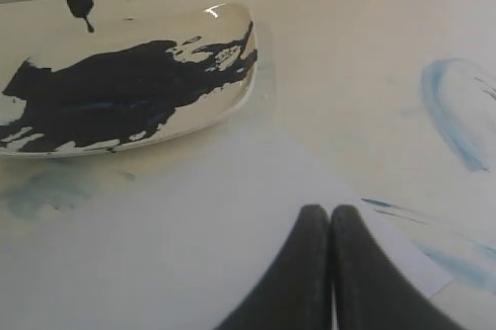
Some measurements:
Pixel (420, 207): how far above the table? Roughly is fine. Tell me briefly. Its height is 0 cm.
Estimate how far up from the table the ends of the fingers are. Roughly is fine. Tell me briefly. I'd estimate 15 cm.
